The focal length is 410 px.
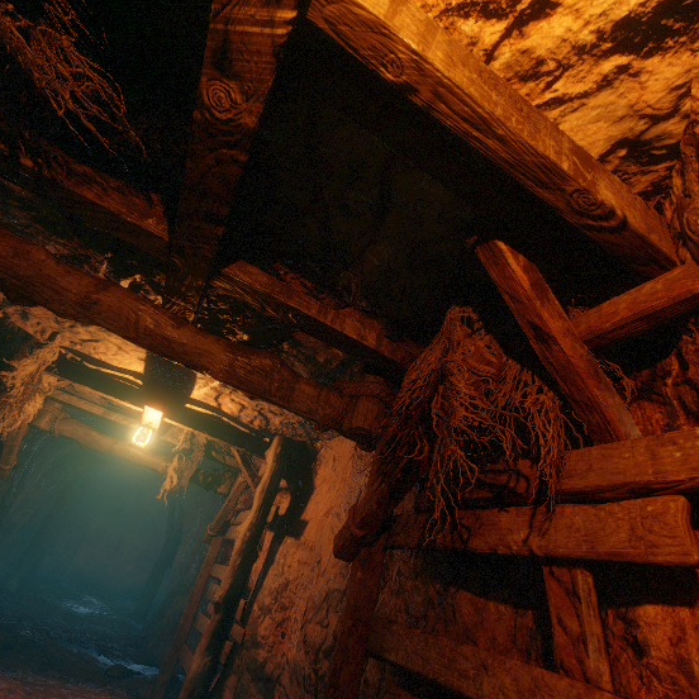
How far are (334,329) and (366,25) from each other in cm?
201

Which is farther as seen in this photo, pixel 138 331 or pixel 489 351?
pixel 138 331

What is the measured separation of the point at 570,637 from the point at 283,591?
4611 mm

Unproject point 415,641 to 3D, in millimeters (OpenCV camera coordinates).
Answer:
(403, 1769, 2397)

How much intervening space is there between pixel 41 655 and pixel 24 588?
8230 mm

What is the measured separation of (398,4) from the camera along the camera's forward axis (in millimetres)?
1517

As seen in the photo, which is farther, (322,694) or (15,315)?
(15,315)

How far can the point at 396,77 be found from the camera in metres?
1.56

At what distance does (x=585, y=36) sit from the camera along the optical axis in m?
1.60

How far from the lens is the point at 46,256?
291cm

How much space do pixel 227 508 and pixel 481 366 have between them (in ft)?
22.7

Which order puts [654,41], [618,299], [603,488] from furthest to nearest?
[618,299] → [603,488] → [654,41]

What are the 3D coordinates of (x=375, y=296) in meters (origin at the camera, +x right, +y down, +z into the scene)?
(0.22, -0.43, 3.39)

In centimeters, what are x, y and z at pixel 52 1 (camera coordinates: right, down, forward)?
(-140, -164, 197)

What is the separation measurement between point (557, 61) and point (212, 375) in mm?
2862

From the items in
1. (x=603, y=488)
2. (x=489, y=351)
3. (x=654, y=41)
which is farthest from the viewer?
(x=489, y=351)

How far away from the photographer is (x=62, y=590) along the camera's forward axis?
14495mm

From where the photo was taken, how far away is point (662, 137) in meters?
1.80

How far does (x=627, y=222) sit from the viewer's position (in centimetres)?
179

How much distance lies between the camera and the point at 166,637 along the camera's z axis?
963cm

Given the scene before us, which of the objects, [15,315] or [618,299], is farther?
[15,315]

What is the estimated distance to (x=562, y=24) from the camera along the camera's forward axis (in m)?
1.57

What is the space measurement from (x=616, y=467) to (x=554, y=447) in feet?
0.89
